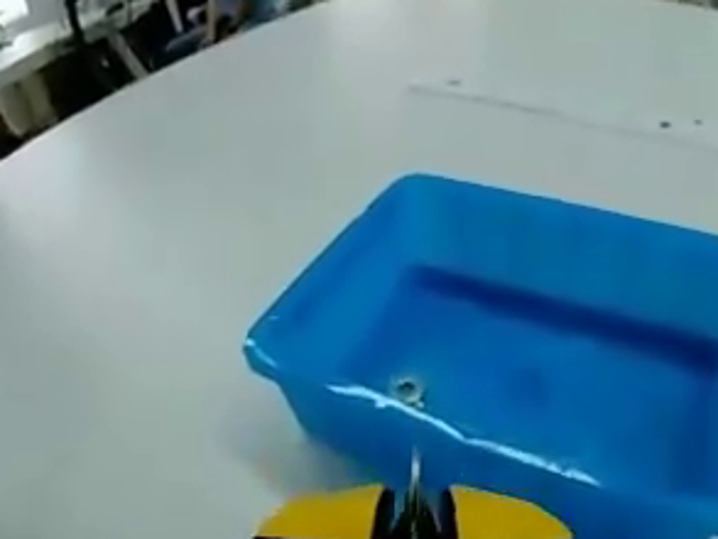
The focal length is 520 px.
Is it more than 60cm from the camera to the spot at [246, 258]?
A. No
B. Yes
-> A
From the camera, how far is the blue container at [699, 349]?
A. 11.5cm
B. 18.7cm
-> B
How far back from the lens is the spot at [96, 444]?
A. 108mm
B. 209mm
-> B
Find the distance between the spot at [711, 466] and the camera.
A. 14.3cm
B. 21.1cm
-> A
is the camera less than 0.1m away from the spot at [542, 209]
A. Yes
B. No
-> B
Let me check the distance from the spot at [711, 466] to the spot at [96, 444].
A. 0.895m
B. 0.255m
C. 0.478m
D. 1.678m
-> B
